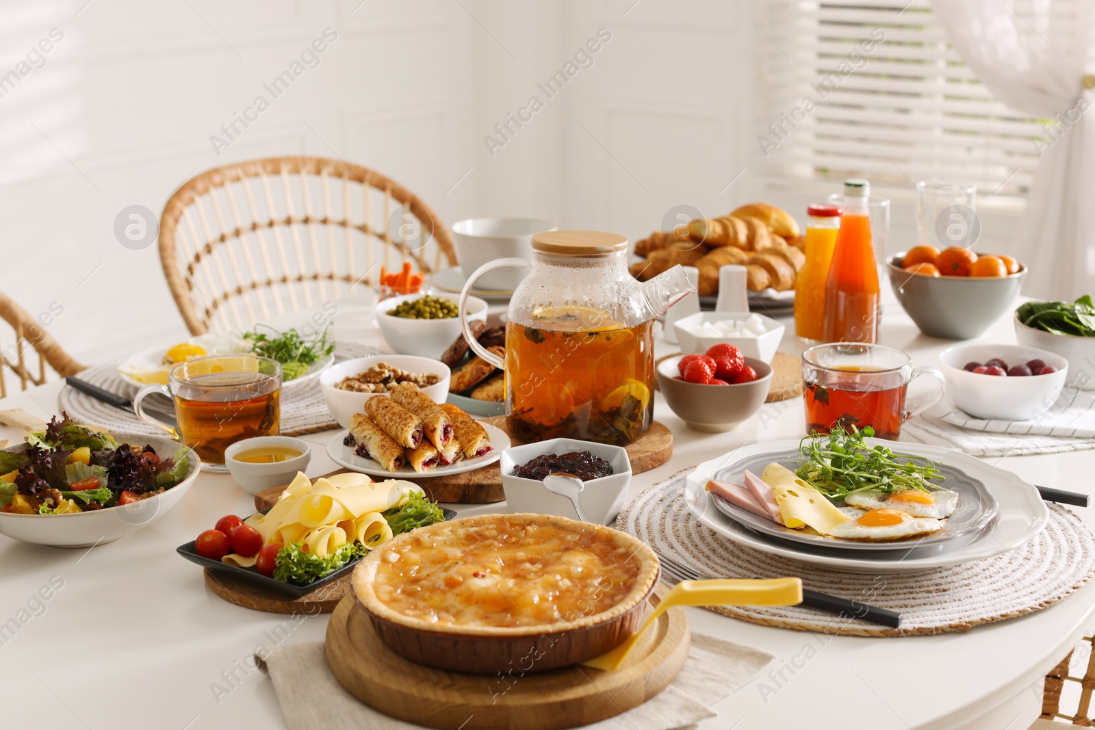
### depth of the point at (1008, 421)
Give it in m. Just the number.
1.49

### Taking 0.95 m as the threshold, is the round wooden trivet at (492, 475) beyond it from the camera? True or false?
True.

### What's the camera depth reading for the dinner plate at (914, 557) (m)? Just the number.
1.17

